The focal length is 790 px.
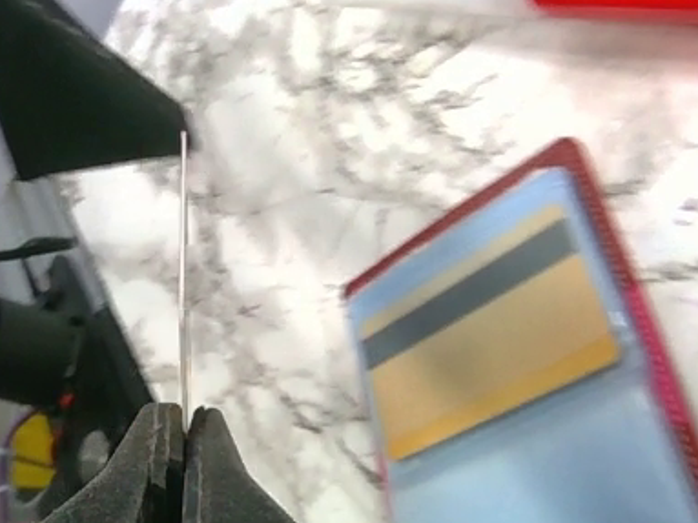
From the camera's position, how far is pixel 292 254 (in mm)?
361

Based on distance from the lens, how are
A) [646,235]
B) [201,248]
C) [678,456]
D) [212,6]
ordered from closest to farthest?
[678,456] < [646,235] < [201,248] < [212,6]

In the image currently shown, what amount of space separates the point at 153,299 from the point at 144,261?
0.108ft

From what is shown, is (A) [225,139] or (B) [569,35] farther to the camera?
(A) [225,139]

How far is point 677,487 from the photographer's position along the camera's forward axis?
0.20 m

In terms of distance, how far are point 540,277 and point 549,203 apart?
2.6 cm

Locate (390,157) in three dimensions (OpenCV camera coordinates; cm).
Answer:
(1.6, -4.2, 33.3)

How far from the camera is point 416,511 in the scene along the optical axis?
0.26m

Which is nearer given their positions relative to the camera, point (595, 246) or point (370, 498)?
point (595, 246)

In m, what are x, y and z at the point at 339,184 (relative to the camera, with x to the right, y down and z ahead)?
(-0.005, -0.033, 0.352)

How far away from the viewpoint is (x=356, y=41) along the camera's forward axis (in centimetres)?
37.6

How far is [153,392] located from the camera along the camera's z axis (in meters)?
0.41

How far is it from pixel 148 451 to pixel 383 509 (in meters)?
0.18

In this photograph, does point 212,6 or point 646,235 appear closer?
point 646,235

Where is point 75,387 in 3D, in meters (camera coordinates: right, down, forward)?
(-0.168, 0.077, 0.465)

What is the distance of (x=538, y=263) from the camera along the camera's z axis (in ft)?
0.83

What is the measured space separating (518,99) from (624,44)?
0.124 feet

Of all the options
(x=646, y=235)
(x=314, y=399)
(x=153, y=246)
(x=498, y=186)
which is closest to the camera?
(x=646, y=235)

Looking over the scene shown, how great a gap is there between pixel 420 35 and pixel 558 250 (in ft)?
0.44

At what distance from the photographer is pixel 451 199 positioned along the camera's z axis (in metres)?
0.30

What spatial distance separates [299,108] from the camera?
393 mm

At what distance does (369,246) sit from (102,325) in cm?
21.9

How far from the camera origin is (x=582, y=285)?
0.799 feet
